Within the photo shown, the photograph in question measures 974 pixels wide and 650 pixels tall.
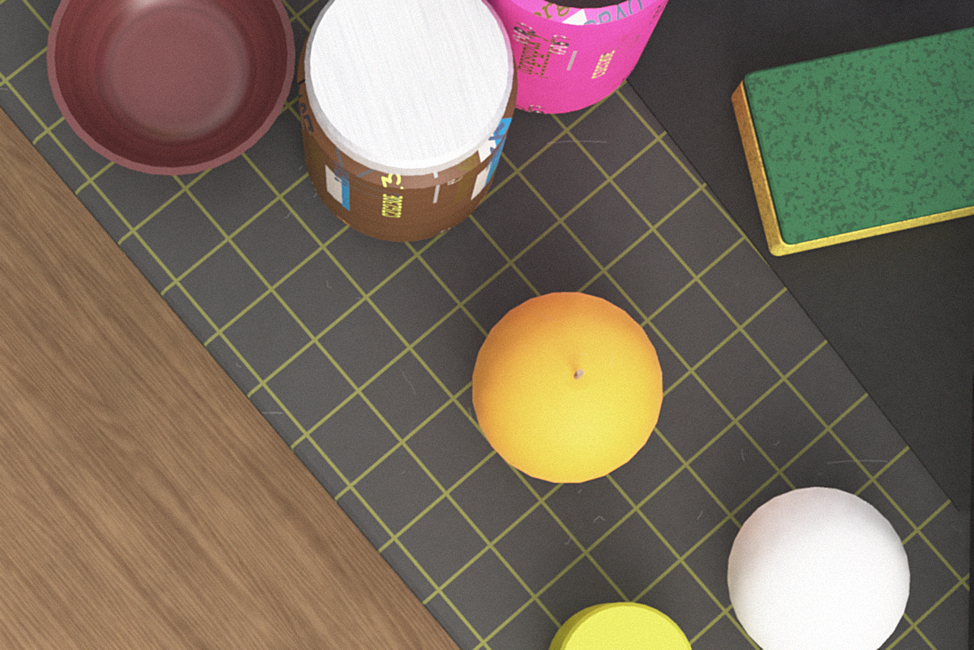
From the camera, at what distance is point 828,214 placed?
733mm

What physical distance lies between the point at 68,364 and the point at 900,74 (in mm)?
798

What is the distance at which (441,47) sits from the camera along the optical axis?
0.642 m

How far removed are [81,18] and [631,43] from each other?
21.6 centimetres

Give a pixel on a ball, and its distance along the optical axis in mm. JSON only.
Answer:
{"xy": [818, 573], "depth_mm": 677}

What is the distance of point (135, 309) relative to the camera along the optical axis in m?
1.390

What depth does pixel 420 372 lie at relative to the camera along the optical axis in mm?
745

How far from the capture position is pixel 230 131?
0.744m

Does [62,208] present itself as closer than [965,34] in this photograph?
No

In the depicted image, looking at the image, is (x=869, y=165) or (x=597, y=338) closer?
(x=597, y=338)

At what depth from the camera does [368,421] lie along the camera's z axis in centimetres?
74.0

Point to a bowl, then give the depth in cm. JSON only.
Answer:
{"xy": [170, 78], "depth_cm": 75.2}

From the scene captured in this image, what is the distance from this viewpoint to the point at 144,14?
0.754m

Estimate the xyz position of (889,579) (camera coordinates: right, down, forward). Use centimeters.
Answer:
(14.4, 9.1, 68.4)

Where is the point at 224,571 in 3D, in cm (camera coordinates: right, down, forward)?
(-18.8, 17.6, 136.6)

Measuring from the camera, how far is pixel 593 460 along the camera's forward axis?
2.271 ft

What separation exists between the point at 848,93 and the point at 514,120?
131mm

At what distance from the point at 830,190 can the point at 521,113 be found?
0.126 meters

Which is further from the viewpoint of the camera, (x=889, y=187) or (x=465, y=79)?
(x=889, y=187)
